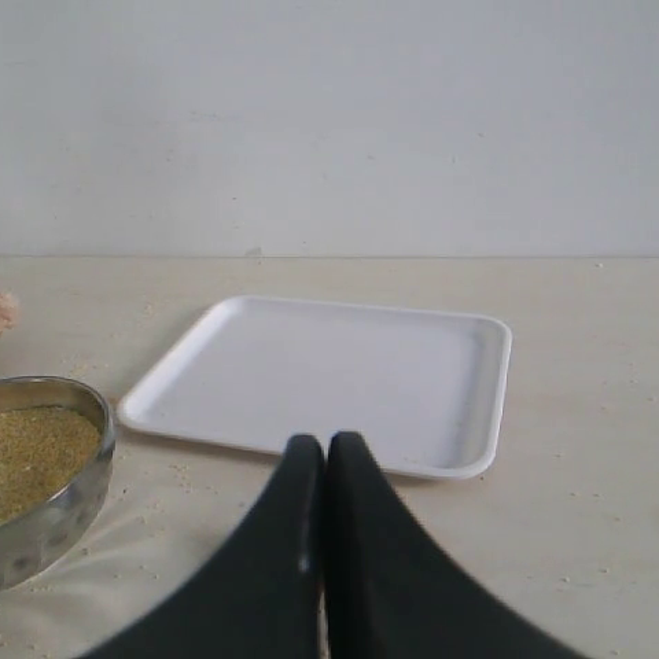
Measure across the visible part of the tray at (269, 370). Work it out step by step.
Real size ≈ 26.2 cm
Edge pixels: (160, 359), (503, 403)
Size in the image = √((503 - 160)² + (403 - 359)²) = 346 px
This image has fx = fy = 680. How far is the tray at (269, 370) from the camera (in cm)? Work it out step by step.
Depth = focal length × real size / size in the image = 680 × 26.2 / 346 = 51.5 cm
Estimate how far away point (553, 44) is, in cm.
57.3
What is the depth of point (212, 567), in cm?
7.6
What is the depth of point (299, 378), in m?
0.512
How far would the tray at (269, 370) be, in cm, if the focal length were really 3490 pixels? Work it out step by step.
Depth = focal length × real size / size in the image = 3490 × 26.2 / 346 = 264.3 cm
